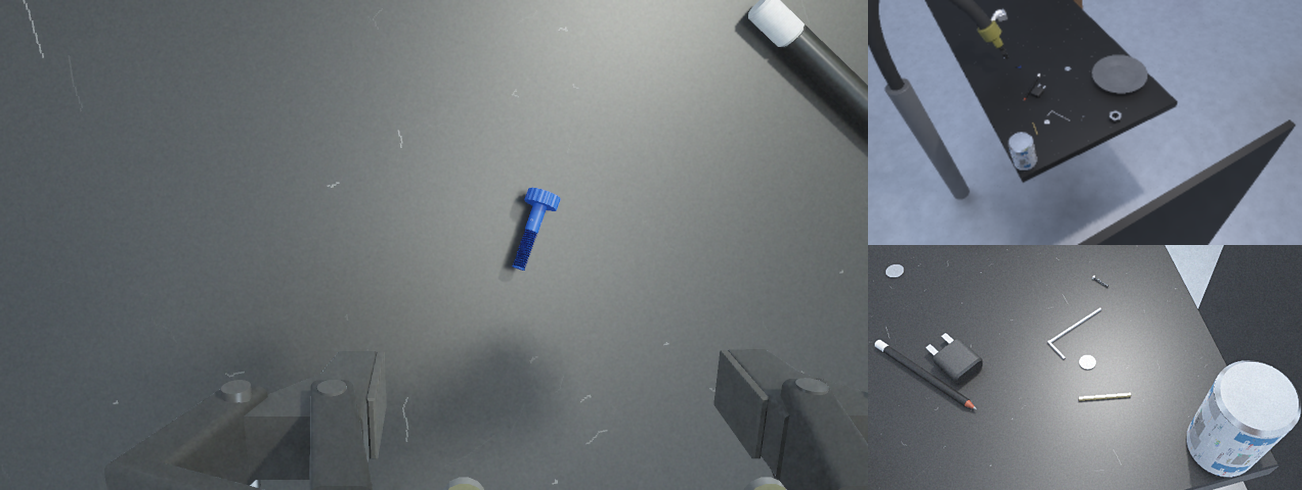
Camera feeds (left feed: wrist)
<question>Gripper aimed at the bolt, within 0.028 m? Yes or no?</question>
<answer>yes</answer>
